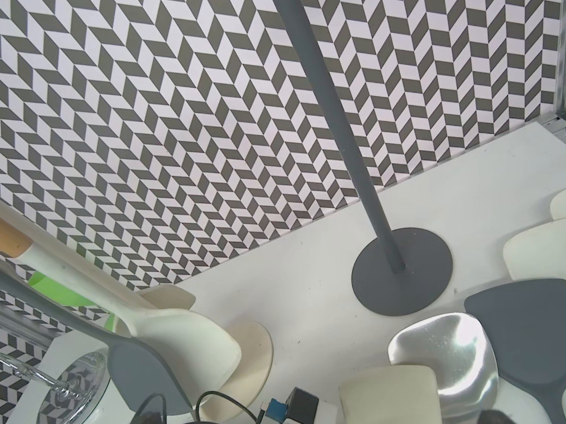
Is the spot at pixel (227, 250) or the spot at pixel (353, 103) the nearer one?
Answer:
The spot at pixel (353, 103)
how far behind the spot at pixel (382, 26), depth-wise, is the spot at pixel (318, 118), in cm? Round it.
Answer:
7 cm
Find the depth of the spot at pixel (171, 147). Give it in cm. Round it.
Answer:
51 cm
Work out how far the spot at pixel (48, 147) is from the spot at pixel (171, 147). Give it in cm. Round it.
Answer:
18 cm
From the camera, how far is the spot at pixel (48, 147), in cm? Round it.
Answer:
50 cm
Tell me how far into the scene the spot at pixel (542, 104) sits, measured from the camera. Give it in cm. Round it.
Answer:
49 cm
